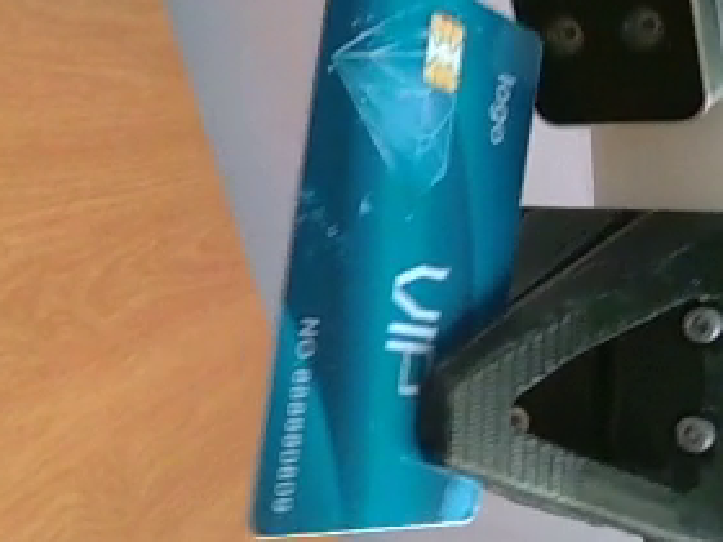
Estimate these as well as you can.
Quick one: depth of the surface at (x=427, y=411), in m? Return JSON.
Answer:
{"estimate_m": 0.16}
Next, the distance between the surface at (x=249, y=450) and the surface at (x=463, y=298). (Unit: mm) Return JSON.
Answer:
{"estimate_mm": 587}
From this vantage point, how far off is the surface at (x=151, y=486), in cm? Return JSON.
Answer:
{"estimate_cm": 61}
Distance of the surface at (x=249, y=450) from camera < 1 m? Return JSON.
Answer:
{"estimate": true}
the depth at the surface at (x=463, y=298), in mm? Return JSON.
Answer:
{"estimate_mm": 166}
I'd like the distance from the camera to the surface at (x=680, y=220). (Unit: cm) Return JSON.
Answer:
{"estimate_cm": 20}
